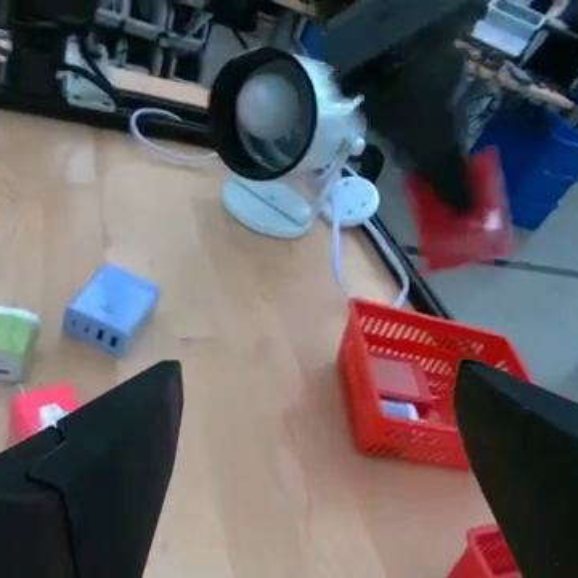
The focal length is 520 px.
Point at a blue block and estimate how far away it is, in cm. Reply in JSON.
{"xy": [111, 307], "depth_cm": 34.0}
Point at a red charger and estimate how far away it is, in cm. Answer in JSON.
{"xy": [40, 407], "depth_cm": 26.3}
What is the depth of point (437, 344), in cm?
44.2
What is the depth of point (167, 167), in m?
0.55
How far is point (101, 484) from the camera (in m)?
0.07
